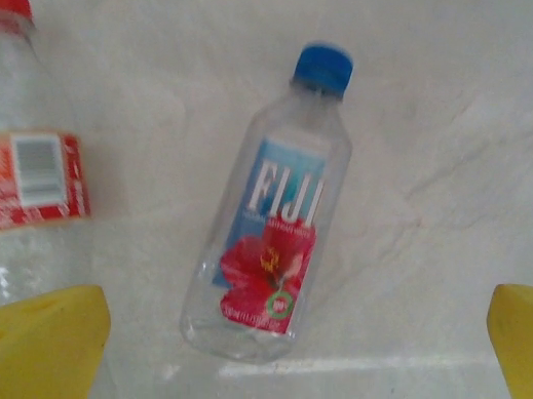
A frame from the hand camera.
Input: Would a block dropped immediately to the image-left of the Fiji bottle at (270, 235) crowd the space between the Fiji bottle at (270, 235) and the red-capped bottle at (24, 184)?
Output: Yes
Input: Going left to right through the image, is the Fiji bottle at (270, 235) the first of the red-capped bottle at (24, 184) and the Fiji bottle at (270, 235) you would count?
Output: No
